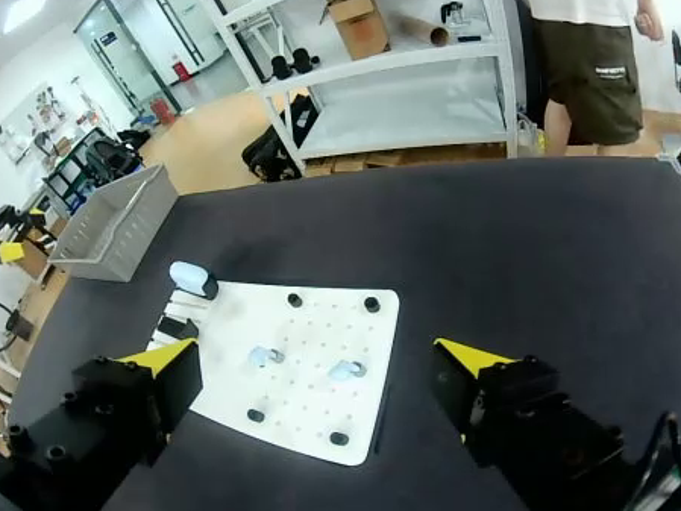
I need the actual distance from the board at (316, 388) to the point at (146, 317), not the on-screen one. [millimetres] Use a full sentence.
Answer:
The vector from the board at (316, 388) to the point at (146, 317) has a length of 290 mm.
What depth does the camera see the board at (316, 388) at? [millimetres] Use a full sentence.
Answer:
The depth of the board at (316, 388) is 260 mm.
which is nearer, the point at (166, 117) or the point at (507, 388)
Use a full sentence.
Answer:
Of the point at (166, 117) and the point at (507, 388), the lower depth value goes to the point at (507, 388).
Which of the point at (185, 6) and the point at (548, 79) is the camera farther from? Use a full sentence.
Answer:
Between the point at (548, 79) and the point at (185, 6), the one that lies farther from the camera is the point at (185, 6).
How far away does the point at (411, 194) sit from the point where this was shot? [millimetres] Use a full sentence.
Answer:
The camera is separated from the point at (411, 194) by 366 mm.
